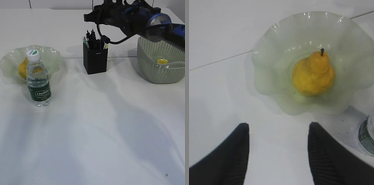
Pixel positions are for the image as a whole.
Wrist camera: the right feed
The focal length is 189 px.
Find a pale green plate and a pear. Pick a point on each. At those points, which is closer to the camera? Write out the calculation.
Pale green plate: pixel (267, 77), depth ≈ 36.5 cm
Pear: pixel (313, 73), depth ≈ 31.0 cm
Compare the depths: 31.0 < 36.5
Closer: pear
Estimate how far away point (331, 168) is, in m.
0.08
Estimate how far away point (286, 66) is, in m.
0.40
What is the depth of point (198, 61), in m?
0.46
